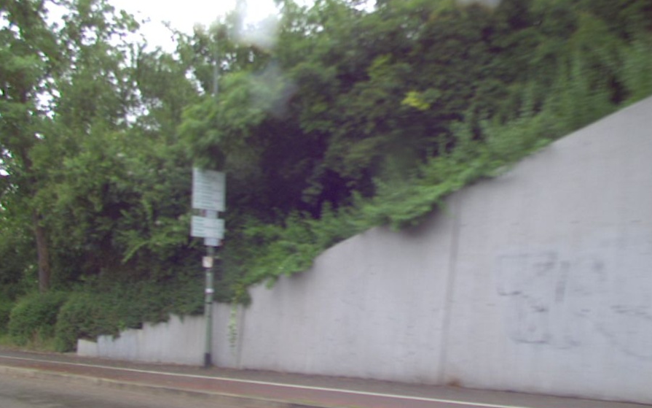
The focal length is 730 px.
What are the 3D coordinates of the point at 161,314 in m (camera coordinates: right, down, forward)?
(-3.79, 2.47, 16.68)

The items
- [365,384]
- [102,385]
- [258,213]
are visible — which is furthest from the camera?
[258,213]

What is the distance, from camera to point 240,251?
606 inches

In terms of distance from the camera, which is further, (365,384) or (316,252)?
(316,252)

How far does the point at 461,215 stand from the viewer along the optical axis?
1150 cm

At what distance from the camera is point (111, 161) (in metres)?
16.7

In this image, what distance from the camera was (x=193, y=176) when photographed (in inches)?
643

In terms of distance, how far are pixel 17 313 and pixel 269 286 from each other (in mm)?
17361

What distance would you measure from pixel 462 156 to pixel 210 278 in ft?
18.5

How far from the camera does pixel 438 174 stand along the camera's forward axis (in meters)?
13.1

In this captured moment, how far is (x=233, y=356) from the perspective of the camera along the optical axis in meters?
14.7

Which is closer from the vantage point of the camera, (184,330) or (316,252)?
(316,252)

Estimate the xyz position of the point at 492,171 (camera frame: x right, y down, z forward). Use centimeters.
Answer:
(260, -47, 1142)

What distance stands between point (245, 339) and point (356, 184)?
3.77 metres

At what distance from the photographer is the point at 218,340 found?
15.1 meters

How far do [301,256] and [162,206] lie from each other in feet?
12.5

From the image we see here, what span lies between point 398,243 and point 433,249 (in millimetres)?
767

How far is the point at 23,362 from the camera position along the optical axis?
18.9 metres

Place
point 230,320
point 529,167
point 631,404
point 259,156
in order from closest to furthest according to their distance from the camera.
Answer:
point 631,404 < point 529,167 < point 230,320 < point 259,156

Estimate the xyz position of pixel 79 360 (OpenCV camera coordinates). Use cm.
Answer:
(-644, 398, 1881)

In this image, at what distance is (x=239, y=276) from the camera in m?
15.2

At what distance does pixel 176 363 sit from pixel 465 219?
784cm
